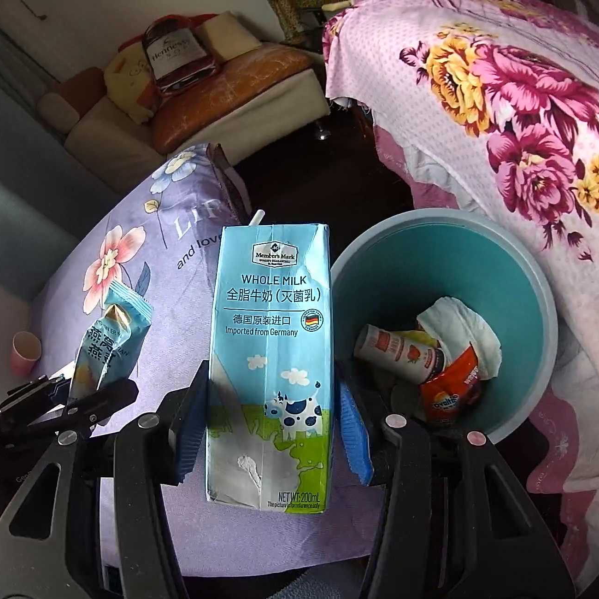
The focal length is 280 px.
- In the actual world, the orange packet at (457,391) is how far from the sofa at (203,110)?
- 100.5 cm
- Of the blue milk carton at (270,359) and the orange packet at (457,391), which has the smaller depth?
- The blue milk carton
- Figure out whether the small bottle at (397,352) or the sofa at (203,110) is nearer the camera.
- The small bottle
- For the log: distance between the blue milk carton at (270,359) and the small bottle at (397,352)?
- 24.3 cm
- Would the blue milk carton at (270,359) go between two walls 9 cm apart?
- Yes
